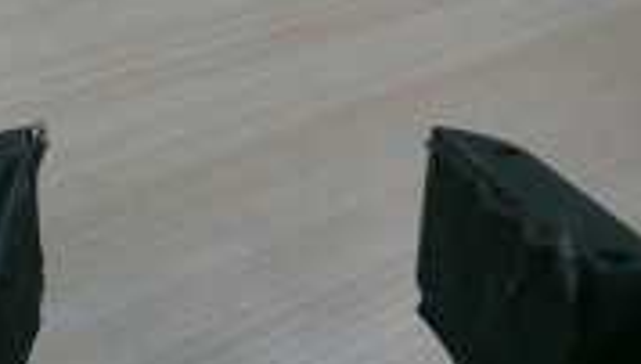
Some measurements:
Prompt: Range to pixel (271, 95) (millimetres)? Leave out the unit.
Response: 176

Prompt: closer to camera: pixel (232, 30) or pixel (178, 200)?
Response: pixel (178, 200)

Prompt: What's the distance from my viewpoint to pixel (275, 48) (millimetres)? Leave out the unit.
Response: 188

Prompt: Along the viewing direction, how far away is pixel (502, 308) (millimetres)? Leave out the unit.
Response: 88

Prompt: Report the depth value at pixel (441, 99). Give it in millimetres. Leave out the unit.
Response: 186

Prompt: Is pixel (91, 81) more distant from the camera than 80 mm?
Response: Yes

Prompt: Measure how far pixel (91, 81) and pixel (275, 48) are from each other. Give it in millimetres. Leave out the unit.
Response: 45

